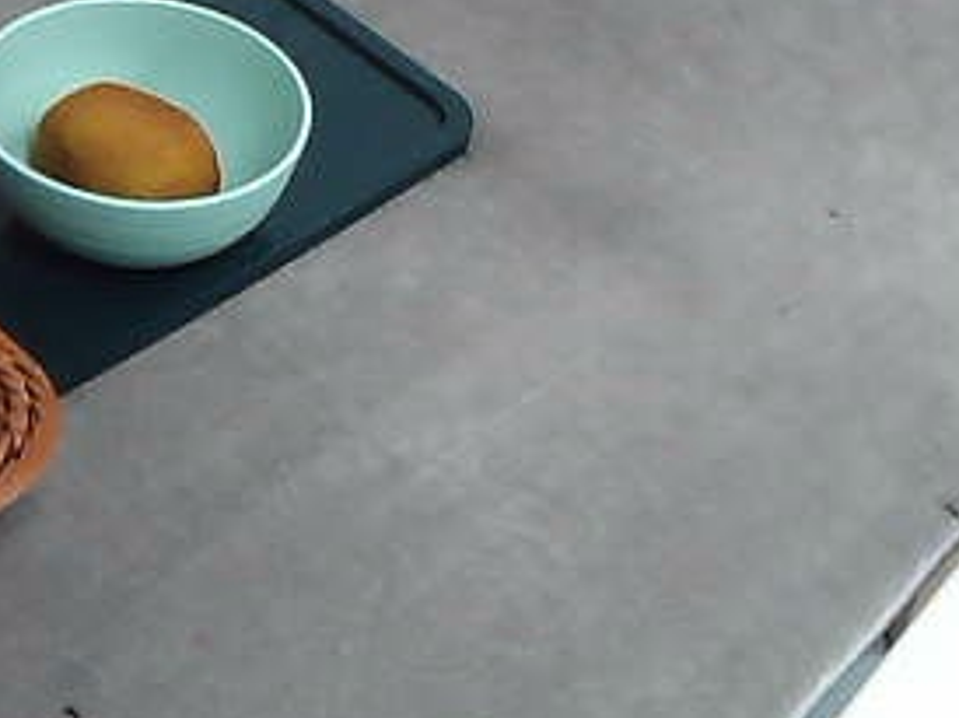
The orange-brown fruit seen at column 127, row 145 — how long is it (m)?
0.068 m.

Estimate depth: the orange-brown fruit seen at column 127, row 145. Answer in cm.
57.0 cm.

